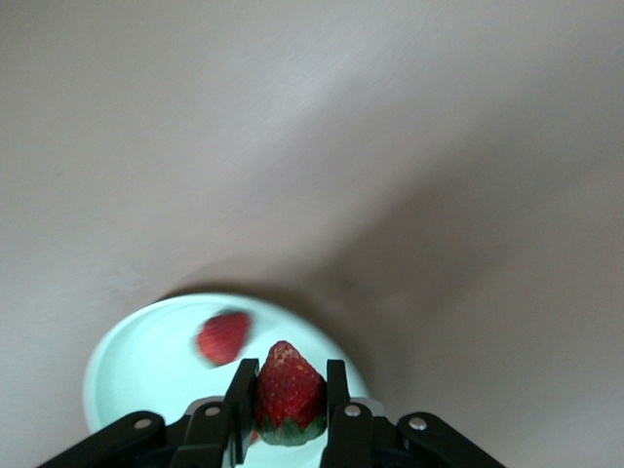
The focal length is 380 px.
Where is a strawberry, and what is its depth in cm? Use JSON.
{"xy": [290, 400], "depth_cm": 13.7}
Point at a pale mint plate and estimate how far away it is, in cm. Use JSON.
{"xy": [137, 366], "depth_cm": 26.8}
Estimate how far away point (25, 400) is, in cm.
30.3
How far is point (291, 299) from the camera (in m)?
0.25
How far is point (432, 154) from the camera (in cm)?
21.8
